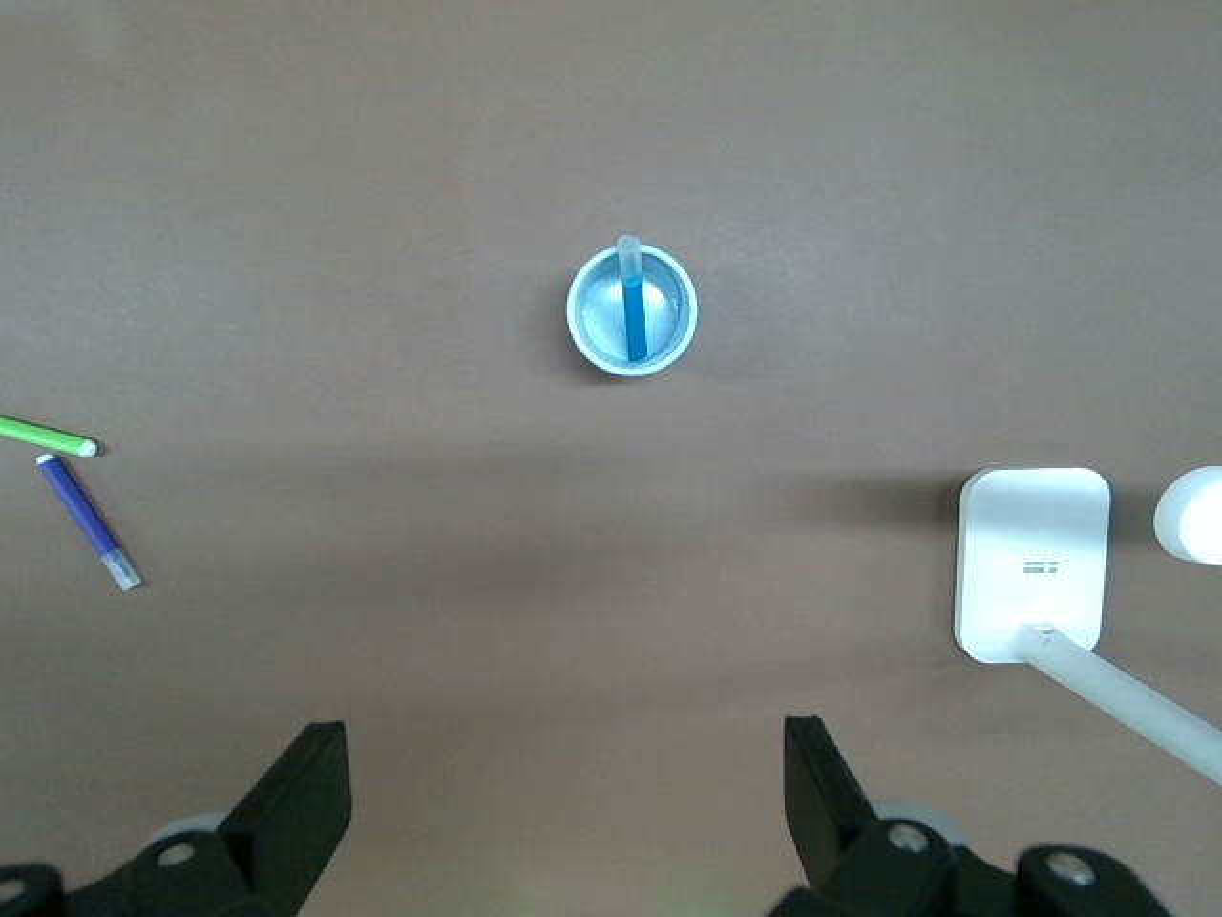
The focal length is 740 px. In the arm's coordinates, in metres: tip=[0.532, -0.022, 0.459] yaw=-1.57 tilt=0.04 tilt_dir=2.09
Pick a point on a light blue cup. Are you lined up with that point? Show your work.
Light blue cup: pixel (673, 277)
Where the gripper would land: (617, 457)
Gap right in the picture: about 0.044 m
Gap up in the picture: about 0.140 m
Picture right, in the arm's axes = (cos(yaw), sin(yaw)) = (cos(-1.57), sin(-1.57)) = (0.001, -1.000)
Picture up, in the arm's axes = (-sin(yaw), cos(yaw)) = (1.000, 0.001)
Move = gap right * picture right + gap up * picture up = 0.044 * (0.001, -1.000) + 0.140 * (1.000, 0.001) = (0.140, -0.044) m
Goal = tip + move = (0.532, -0.022) + (0.140, -0.044) = (0.672, -0.066) m
Distance to move = sqrt(0.140^2 + (-0.044)^2) = 0.147 m
Lined up (within 0.02 m)? 0.147 >= 0.02, so no
